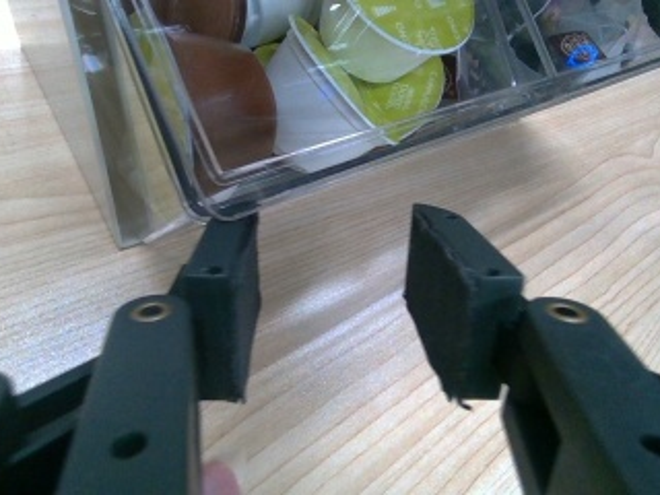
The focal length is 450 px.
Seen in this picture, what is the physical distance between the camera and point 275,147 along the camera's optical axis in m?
0.13

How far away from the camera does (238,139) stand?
0.11 m

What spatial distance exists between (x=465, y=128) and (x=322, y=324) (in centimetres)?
8.9

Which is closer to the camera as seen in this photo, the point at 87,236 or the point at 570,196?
the point at 87,236

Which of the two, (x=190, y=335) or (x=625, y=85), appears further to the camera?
(x=625, y=85)

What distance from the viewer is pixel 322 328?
17.8 cm

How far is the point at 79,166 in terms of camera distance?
0.18 meters

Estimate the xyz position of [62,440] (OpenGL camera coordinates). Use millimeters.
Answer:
(-37, -27, -59)

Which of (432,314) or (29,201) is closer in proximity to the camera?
(432,314)

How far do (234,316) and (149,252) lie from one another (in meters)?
0.11

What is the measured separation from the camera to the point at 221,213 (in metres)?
0.10

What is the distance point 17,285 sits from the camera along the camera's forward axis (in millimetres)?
149

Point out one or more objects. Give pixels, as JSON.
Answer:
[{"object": "open clear drawer", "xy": [446, 97]}]

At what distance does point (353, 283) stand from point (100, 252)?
0.10 m

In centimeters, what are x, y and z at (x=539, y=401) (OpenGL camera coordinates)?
(3.3, -2.4, -7.3)

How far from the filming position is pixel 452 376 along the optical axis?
87mm

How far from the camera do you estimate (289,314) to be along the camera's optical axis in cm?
17.6

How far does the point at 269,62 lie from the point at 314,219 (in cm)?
7.9
